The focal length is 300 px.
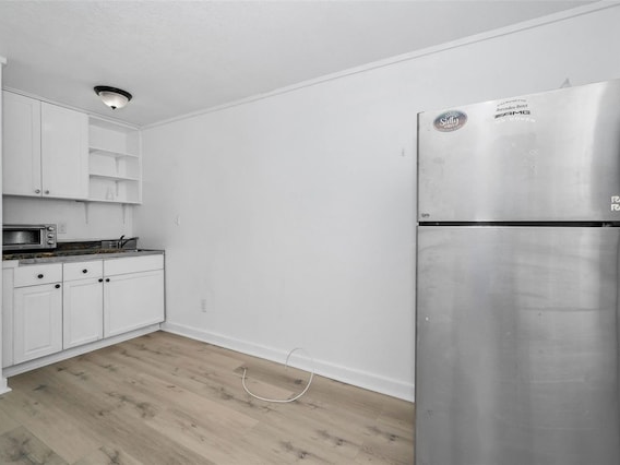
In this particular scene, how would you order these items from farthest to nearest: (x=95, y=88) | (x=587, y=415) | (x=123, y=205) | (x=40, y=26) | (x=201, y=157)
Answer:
(x=123, y=205)
(x=201, y=157)
(x=95, y=88)
(x=40, y=26)
(x=587, y=415)

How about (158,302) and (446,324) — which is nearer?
(446,324)

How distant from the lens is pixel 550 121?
3.47 feet

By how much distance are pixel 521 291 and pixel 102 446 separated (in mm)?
2177

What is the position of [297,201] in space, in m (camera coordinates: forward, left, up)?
(2.54, 0.10, 0.26)

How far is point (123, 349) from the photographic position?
114 inches

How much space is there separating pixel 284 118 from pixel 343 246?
1226 mm

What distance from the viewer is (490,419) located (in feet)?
3.67

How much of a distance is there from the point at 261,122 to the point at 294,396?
2.27 m

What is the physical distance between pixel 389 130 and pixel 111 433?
8.48ft

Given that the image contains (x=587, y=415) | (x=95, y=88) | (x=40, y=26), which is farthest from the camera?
(x=95, y=88)

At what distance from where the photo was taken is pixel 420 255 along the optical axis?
4.12 ft

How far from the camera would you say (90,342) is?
2.80m

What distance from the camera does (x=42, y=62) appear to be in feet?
7.23

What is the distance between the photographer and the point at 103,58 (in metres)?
2.15

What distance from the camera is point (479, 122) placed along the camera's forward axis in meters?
1.16

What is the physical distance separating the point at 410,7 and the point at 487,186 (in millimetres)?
1176

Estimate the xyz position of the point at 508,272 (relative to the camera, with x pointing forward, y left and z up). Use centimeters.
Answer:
(110, -73, -15)

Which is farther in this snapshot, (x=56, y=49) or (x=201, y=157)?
(x=201, y=157)

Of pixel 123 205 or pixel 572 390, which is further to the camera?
pixel 123 205

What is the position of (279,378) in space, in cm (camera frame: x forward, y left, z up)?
(237, 24, -116)

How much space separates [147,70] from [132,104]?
83 centimetres

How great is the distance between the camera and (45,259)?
2.50m
